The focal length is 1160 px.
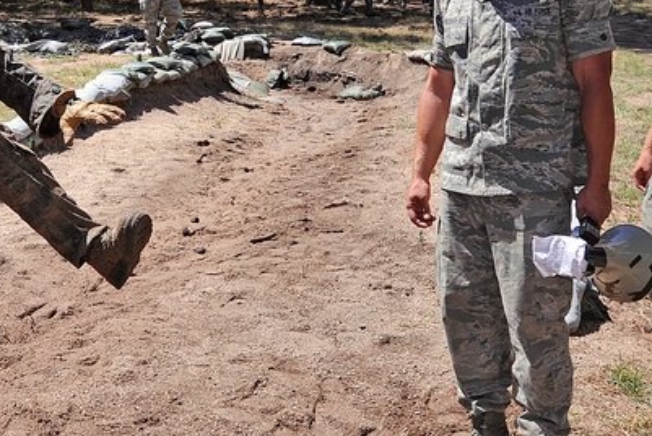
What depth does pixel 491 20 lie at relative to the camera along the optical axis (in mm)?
3807

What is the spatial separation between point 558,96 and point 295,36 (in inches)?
615

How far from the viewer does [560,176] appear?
3.78 meters

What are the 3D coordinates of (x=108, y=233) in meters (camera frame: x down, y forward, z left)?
(0.05, 3.52, 0.67)

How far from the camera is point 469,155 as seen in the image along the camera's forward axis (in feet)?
12.8

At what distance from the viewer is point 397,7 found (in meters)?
26.4

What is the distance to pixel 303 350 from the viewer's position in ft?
17.9

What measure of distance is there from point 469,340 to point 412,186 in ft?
1.86

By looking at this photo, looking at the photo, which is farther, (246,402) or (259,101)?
(259,101)

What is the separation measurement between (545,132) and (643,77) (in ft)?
40.6

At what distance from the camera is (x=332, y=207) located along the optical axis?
323 inches

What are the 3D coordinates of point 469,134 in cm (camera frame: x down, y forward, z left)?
(-28, 390, -46)

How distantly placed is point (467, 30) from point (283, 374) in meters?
1.92

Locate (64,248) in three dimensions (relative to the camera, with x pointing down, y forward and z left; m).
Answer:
(0.10, 3.56, 0.82)

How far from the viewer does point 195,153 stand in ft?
33.2

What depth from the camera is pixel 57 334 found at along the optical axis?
5.76 meters

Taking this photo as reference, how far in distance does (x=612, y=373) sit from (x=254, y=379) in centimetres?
155

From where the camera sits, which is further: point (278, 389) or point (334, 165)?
point (334, 165)

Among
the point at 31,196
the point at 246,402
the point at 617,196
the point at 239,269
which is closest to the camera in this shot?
the point at 31,196

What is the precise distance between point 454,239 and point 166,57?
947 cm

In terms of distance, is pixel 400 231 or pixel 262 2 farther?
pixel 262 2

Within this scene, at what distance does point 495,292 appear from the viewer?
13.2 feet

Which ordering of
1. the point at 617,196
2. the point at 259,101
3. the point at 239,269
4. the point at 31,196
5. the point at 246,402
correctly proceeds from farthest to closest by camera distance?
the point at 259,101
the point at 617,196
the point at 239,269
the point at 246,402
the point at 31,196
